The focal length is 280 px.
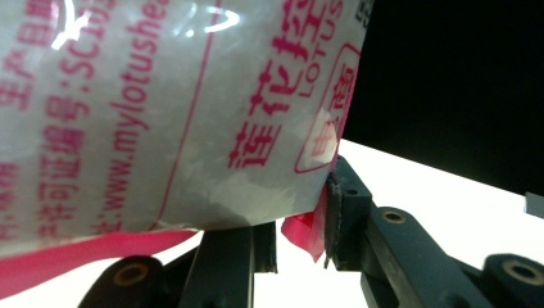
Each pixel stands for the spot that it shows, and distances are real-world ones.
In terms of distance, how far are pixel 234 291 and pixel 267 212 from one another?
0.074ft

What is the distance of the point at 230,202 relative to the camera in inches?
2.46

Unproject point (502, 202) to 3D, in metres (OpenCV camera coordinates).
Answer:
(0.212, 0.044, 0.255)

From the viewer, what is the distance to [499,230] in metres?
0.219

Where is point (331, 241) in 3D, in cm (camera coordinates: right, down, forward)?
(1.7, 2.6, 8.1)

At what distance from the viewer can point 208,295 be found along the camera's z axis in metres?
0.051

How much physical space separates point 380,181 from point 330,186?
212 mm

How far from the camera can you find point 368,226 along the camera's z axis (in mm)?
74

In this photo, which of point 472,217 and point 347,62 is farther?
point 472,217

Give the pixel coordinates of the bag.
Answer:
(159, 116)

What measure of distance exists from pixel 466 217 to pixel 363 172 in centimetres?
9.4

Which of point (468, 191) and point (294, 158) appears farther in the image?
point (468, 191)

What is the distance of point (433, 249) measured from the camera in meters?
0.061

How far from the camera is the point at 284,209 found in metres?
0.074

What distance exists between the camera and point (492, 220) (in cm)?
22.9

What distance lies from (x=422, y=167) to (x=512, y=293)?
0.281 m

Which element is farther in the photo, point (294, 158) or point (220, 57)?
point (294, 158)

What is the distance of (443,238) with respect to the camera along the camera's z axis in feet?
0.677
